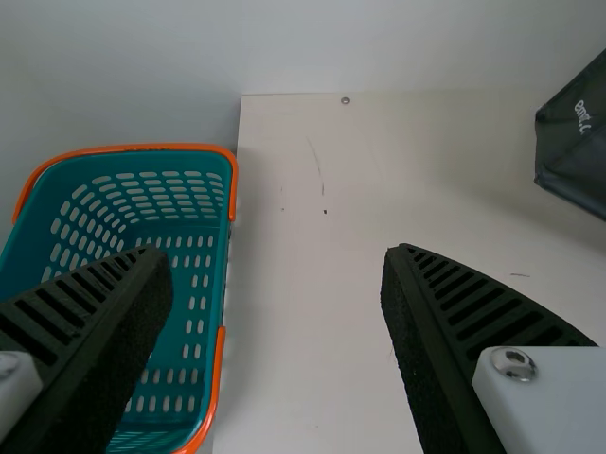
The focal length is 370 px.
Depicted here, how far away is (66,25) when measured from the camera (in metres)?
0.473

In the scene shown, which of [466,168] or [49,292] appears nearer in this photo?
[49,292]

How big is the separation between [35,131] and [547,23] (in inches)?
29.97

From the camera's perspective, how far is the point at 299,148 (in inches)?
21.35

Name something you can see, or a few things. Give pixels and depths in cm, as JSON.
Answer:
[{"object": "teal basket", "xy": [141, 148], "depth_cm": 48.2}]

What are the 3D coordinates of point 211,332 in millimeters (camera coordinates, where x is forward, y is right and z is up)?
(350, -87, -106)

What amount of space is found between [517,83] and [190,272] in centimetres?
59.9

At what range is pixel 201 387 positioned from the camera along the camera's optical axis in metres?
0.463

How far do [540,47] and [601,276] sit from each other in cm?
33.2

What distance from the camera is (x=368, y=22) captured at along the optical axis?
48.7 centimetres

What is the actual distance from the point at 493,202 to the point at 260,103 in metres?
0.373

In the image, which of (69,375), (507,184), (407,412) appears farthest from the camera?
(507,184)

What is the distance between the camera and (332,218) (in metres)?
0.489

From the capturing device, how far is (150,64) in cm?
53.0

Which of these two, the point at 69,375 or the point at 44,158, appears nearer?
the point at 69,375

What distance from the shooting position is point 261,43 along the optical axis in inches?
20.01

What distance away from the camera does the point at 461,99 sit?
1.909 feet

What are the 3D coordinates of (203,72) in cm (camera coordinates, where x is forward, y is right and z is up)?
(54.7, -14.9, 22.1)
